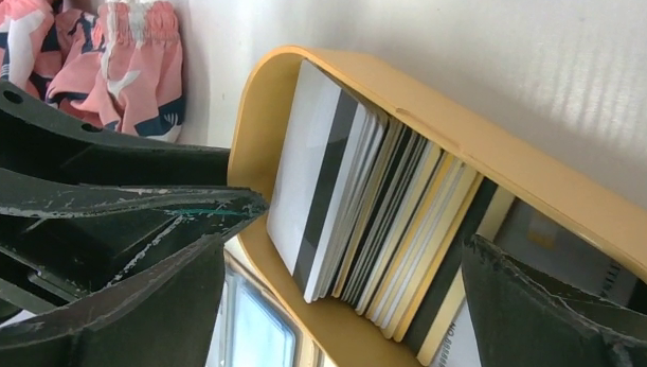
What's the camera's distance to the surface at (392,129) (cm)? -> Around 15.6 cm
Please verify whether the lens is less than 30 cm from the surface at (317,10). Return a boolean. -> True
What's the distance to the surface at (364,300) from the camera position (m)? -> Around 0.186 m
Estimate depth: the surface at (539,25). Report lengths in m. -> Around 0.140 m
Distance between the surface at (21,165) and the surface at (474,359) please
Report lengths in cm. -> Around 20.3 cm
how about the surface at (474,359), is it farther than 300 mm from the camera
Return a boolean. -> False
